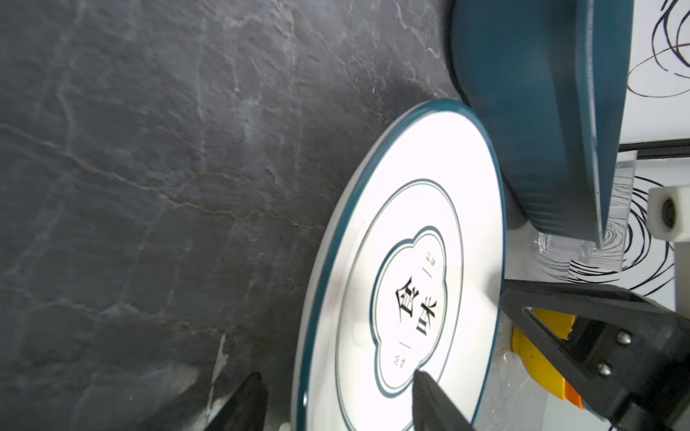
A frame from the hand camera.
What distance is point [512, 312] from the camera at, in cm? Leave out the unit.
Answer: 20
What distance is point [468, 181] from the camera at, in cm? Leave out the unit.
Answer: 17
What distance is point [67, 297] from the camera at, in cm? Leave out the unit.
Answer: 7
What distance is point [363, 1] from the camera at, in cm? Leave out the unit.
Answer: 13
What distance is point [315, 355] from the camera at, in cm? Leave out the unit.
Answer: 9
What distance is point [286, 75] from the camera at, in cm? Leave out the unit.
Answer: 10
